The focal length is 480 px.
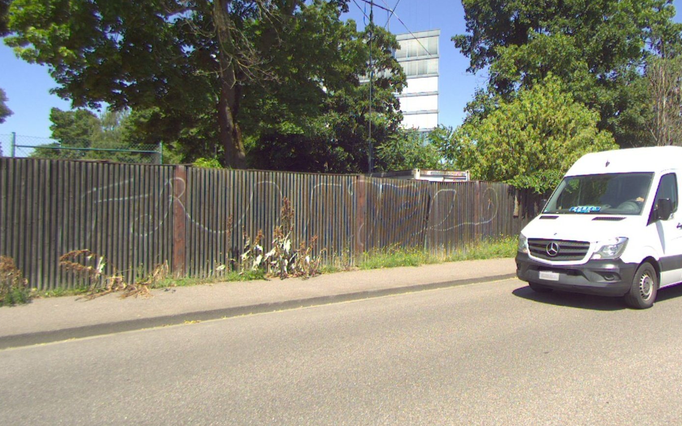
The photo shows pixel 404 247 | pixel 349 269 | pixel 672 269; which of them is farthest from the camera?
pixel 404 247

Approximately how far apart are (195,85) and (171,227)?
29.4ft

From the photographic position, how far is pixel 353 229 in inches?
438

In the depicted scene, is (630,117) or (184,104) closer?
(184,104)

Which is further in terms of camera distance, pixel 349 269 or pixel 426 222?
pixel 426 222

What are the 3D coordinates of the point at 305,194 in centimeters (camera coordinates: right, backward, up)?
(-74, -1046, 38)

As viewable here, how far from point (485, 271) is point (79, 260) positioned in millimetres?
7521

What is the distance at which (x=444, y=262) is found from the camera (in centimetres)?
1136

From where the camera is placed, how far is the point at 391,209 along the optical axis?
457 inches

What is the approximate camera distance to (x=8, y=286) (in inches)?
288

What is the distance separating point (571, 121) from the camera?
1905cm

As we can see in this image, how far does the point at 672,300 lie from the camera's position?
7.28 m

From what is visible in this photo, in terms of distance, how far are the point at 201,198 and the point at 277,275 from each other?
201cm

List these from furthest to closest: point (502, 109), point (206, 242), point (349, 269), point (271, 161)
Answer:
point (271, 161) > point (502, 109) > point (349, 269) > point (206, 242)

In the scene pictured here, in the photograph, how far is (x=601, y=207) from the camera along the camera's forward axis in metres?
8.02

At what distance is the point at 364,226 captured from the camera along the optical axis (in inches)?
445

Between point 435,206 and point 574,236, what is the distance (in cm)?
512

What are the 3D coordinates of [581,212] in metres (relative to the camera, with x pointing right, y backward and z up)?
(4.17, -8.08, 0.01)

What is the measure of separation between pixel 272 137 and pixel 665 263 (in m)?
30.2

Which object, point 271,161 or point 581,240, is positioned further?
point 271,161

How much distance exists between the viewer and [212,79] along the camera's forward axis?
58.0 feet

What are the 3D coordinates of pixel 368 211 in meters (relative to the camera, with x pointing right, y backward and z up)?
(0.65, -11.29, 0.04)

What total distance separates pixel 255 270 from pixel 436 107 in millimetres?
72346
